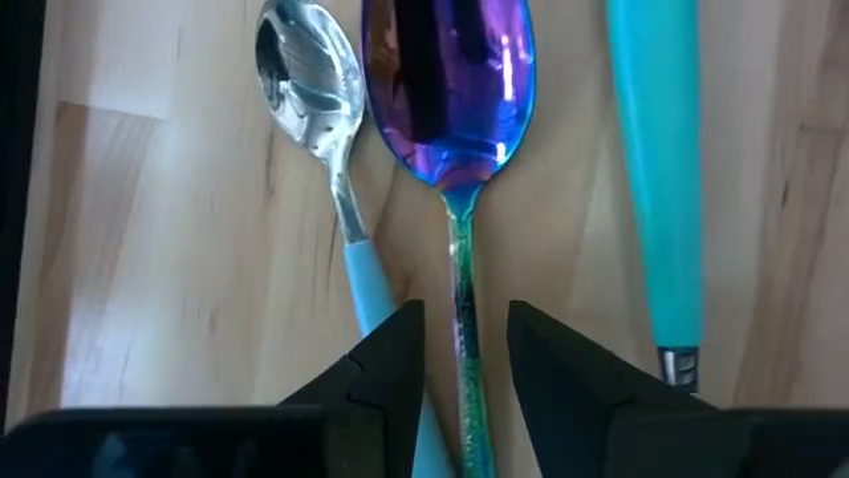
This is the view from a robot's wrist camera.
Prompt: Which way would you flick the iridescent spoon seen at x=449, y=53, right or left from the camera's view, to widen its gap to the light-blue handle seen at x=653, y=25? Answer in JSON.
Response: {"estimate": "left"}

Prompt: If the light-blue handle seen at x=653, y=25 tows the iridescent spoon seen at x=449, y=53 behind it, which way is the pair heading in the image, left or right? Answer in JSON.
Response: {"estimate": "right"}

